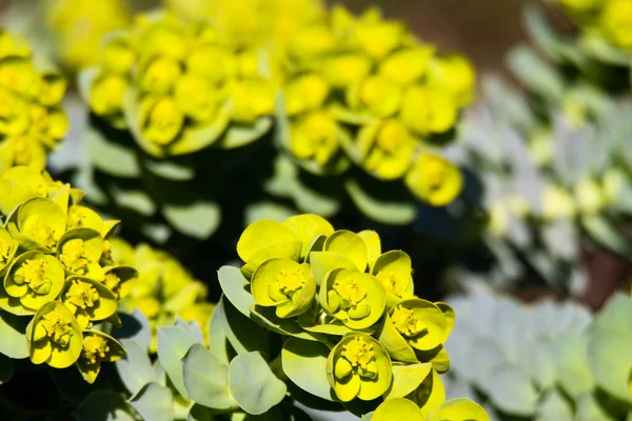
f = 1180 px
Does a 2.9 centimeters opening suffice to grasp the yellow flower at [434, 180] across its width? Write 1 for yes and 0 for no.
1
Can you tell me whether the yellow flower at [434, 180] or the flower cluster at [349, 311] is closer to the camera?
the flower cluster
How long is the flower cluster at [349, 311], as best you can tell?
around 5.8 centimeters
